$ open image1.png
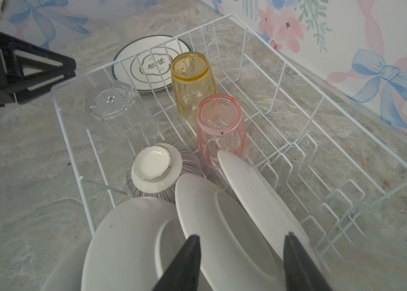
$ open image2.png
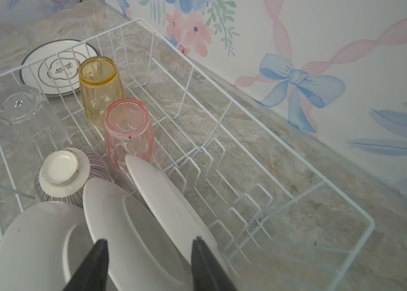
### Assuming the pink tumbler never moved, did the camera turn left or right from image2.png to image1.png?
left

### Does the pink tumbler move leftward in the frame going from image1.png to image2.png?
yes

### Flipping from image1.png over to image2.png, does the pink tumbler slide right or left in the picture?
left

